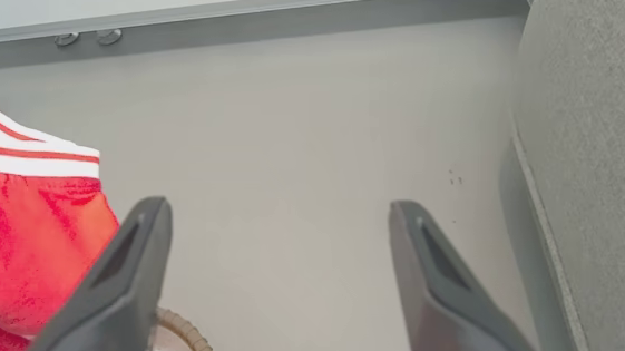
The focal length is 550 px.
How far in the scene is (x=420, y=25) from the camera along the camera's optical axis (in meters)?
0.78

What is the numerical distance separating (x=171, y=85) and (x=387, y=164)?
332 mm

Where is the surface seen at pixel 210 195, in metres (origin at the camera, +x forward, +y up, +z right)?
(0.627, -0.022, -0.119)

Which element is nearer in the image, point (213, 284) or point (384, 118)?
point (213, 284)

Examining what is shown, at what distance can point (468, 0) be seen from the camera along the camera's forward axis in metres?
0.81

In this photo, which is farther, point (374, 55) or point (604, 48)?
point (374, 55)

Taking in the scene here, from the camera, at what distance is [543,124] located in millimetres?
405

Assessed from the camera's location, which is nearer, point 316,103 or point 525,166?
point 525,166

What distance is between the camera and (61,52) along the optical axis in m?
0.84

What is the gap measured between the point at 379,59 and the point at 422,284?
680mm

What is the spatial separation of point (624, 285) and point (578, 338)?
7.6cm

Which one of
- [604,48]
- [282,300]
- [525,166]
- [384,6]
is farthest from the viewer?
[384,6]

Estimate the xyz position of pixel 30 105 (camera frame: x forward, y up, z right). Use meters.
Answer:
(0.770, 0.105, -0.411)

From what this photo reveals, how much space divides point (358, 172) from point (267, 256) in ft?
0.48

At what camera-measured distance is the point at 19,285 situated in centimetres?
17.7

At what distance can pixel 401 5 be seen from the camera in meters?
0.82

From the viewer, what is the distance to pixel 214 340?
51.0 centimetres

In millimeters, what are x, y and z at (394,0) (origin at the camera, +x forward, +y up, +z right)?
(826, 256, 119)

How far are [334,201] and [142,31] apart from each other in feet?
1.51

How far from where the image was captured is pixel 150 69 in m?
0.79

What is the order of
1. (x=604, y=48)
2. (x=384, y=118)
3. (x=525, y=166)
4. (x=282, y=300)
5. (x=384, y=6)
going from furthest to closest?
(x=384, y=6), (x=384, y=118), (x=282, y=300), (x=525, y=166), (x=604, y=48)

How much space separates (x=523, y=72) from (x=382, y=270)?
0.717ft

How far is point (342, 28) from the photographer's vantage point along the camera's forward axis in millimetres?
799
